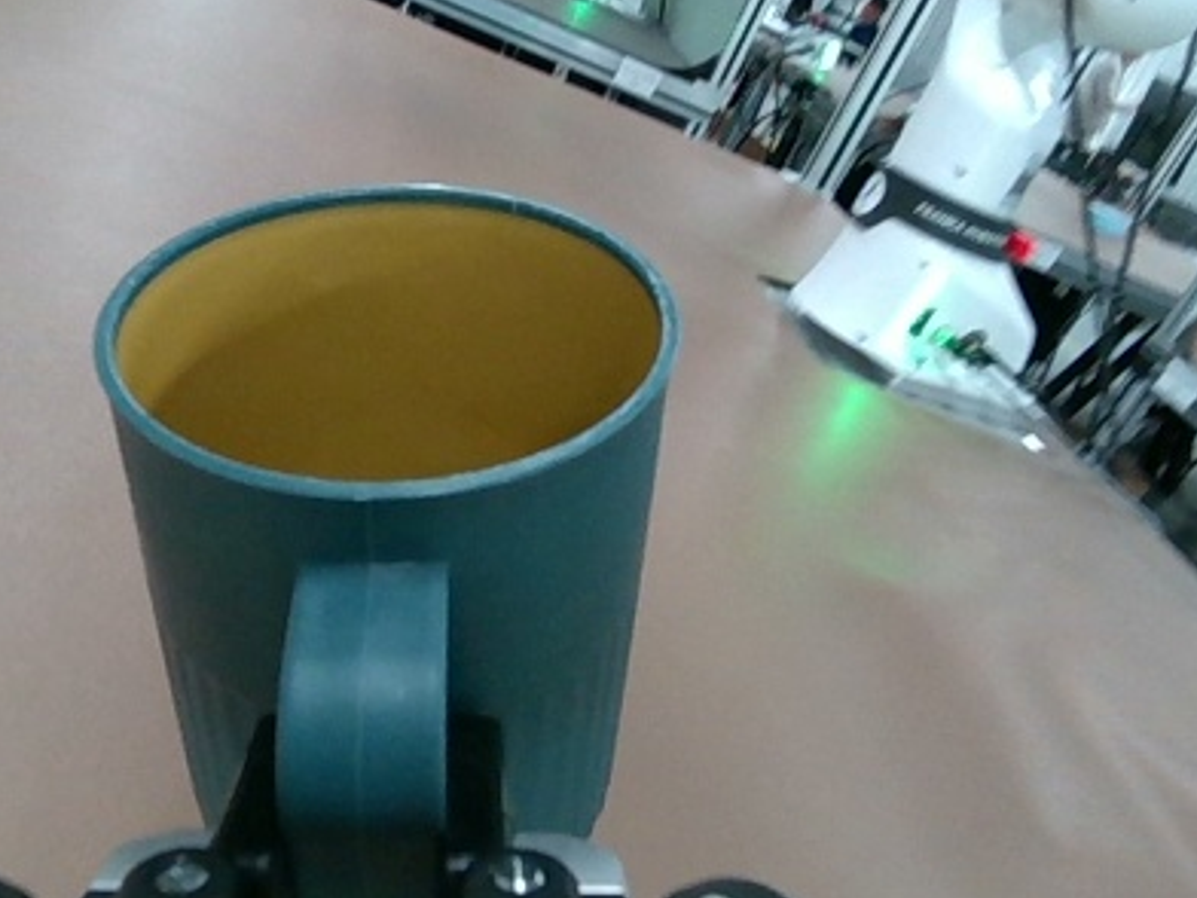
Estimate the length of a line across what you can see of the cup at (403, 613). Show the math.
Actual span ≈ 6.4 cm
Opposite edges: (169, 666), (640, 560)
Apparent span = √((640 − 169)² + (666 − 560)²) = 483 px
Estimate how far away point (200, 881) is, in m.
0.12
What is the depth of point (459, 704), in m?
0.15
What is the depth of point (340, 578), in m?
0.13
